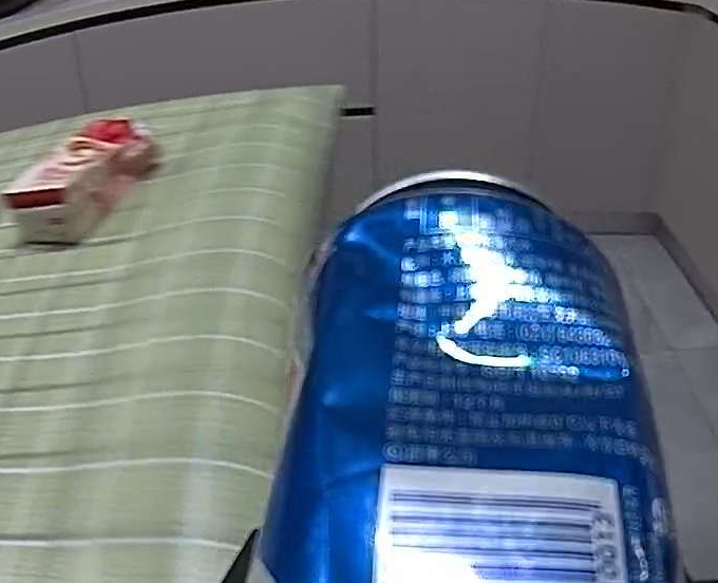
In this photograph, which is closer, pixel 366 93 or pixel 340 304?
pixel 340 304

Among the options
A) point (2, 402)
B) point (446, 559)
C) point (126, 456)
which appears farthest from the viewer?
point (2, 402)

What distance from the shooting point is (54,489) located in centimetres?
21.6

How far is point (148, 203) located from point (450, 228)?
1.043 feet

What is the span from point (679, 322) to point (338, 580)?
1.746m

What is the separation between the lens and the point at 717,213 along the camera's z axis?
1.493 meters

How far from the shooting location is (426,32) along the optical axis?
1528 mm

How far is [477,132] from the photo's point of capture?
5.602 feet

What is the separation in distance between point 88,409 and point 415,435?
0.208m

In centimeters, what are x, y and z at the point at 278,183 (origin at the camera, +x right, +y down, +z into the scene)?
(-5.1, -6.7, 39.5)

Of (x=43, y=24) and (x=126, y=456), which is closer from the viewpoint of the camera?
(x=126, y=456)

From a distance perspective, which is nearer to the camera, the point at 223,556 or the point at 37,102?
the point at 223,556

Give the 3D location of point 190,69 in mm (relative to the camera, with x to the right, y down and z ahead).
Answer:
(-442, -576, 1563)

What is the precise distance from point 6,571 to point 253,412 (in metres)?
0.114

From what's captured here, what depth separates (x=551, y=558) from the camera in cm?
6.9

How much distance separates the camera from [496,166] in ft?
5.818

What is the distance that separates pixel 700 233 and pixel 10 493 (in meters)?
1.759

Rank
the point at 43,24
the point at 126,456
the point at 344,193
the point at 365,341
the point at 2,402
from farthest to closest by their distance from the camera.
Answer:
the point at 344,193
the point at 43,24
the point at 2,402
the point at 126,456
the point at 365,341

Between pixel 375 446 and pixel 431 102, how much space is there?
5.456ft

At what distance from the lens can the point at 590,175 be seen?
5.869ft

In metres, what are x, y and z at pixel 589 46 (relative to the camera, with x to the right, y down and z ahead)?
(0.580, -0.662, 1.543)

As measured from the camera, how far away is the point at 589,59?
156.4 centimetres

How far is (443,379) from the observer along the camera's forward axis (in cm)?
8.7
